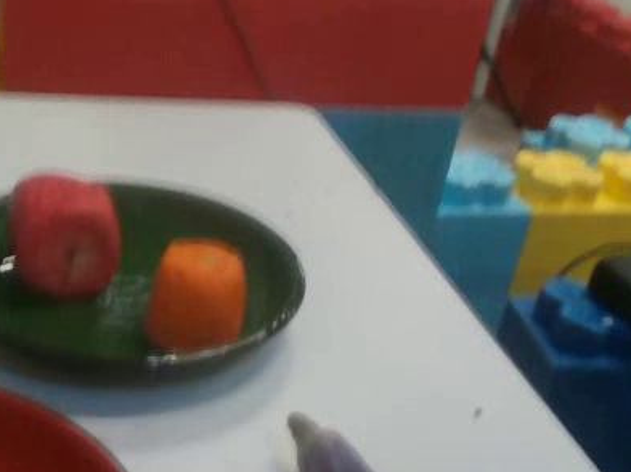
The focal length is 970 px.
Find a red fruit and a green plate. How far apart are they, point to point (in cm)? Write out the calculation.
Red fruit: pixel (63, 223), depth ≈ 57.3 cm
Green plate: pixel (95, 334), depth ≈ 57.8 cm
Gap in the image plane ≈ 6.8 cm
Depth gap = 57.8 - 57.3 = 0.5 cm
Straight-line distance = √(gap in the image plane² + depth gap²) = √(6.8² + 0.5²) = 6.8 cm
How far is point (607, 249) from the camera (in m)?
1.489
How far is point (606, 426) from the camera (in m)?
1.139
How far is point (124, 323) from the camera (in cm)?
59.1
